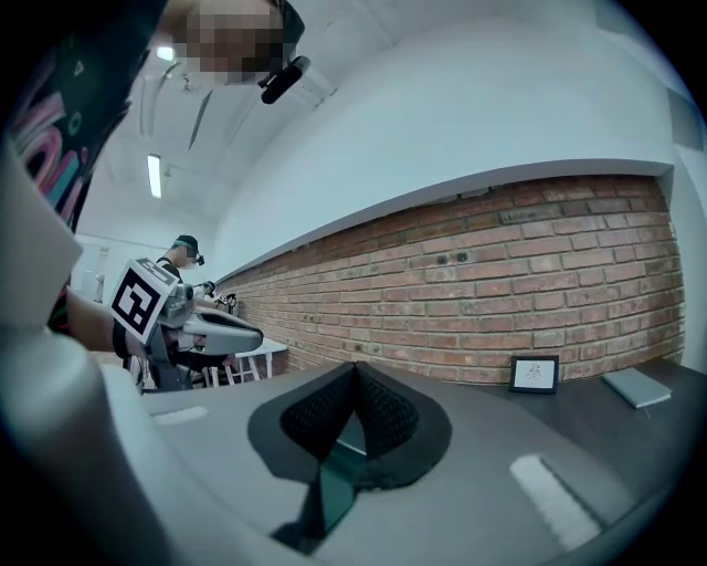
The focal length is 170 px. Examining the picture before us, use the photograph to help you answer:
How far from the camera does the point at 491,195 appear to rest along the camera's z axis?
1.494 ft

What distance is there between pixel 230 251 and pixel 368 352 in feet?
7.14

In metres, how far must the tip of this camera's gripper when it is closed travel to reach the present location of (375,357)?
0.64

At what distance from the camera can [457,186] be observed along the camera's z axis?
45.5 centimetres

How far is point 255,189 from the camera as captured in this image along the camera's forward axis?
5.082ft

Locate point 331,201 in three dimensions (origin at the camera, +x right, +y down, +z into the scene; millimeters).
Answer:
(-116, -372, 745)

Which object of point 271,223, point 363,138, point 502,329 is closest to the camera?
point 502,329

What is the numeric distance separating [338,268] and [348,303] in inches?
7.61

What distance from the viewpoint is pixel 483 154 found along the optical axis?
1.184 feet

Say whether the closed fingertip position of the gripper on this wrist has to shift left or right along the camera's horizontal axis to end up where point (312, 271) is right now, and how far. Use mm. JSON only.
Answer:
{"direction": "left", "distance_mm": 260}

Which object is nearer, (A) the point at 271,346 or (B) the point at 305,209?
(B) the point at 305,209

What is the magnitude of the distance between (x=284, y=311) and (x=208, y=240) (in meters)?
3.50

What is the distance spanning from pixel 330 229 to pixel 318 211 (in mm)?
114

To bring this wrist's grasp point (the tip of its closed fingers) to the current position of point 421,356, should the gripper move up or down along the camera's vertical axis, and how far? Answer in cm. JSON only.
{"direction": "down", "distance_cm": 23.3}

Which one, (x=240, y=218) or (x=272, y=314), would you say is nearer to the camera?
(x=272, y=314)

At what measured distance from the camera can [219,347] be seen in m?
0.15

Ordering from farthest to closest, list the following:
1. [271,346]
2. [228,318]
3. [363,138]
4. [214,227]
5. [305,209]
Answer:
[214,227], [271,346], [305,209], [363,138], [228,318]

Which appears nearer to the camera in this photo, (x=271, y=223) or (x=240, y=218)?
(x=271, y=223)

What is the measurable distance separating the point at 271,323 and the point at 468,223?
1.43 meters

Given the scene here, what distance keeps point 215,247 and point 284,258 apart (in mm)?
2963

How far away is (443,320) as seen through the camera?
0.54 meters

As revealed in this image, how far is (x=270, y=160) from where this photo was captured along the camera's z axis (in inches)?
56.51

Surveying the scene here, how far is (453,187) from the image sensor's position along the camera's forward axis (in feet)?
1.52

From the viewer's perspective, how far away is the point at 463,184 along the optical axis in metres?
0.44

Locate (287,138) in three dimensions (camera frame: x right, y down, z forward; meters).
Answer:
(-0.667, -1.373, 1.262)

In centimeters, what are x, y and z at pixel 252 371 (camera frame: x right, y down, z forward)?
(-66.5, 59.0, 88.4)

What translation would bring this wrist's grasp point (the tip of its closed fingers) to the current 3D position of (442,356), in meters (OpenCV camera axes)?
(0.311, 0.218, 0.413)
